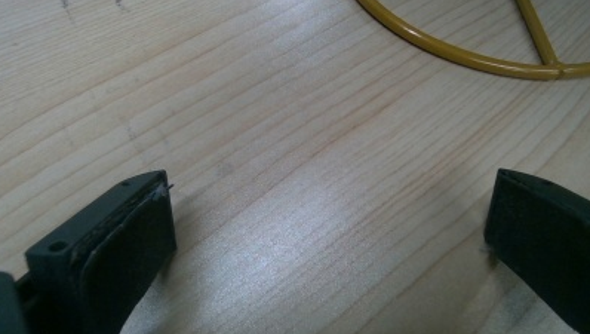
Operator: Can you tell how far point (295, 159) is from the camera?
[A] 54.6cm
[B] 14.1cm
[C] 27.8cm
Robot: [B] 14.1cm
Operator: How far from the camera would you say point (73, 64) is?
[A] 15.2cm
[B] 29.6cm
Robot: [A] 15.2cm
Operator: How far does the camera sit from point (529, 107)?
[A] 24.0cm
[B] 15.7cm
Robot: [B] 15.7cm
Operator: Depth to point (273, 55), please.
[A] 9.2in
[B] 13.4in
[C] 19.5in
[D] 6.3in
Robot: [D] 6.3in
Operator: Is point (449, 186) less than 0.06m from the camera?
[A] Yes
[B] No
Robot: [B] No
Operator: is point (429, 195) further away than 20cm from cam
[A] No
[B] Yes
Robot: [A] No
